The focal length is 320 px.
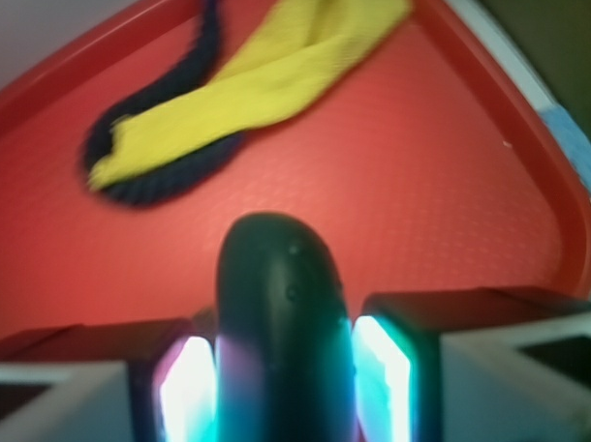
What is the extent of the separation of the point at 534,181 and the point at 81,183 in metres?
0.286

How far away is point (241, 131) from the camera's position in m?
0.184

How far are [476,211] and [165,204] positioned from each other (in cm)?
19.1

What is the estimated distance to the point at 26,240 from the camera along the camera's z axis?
0.605ft

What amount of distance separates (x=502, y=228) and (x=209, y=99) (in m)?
0.193

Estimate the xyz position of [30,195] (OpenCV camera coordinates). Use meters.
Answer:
(-0.169, -0.016, 0.187)

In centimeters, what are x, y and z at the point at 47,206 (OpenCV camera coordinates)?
(-15.5, -0.9, 18.7)

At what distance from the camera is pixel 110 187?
177 mm

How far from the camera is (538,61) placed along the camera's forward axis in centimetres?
21.6

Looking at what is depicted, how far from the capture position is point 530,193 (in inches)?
7.87

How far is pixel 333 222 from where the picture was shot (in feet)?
0.634

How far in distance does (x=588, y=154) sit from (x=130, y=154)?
292 mm

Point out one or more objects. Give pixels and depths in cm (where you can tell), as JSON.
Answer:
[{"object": "tray", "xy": [394, 185], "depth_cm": 19.7}, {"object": "dark teal-green pickle", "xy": [283, 330]}]

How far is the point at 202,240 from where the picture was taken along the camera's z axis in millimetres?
189

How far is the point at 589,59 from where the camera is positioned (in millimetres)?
184
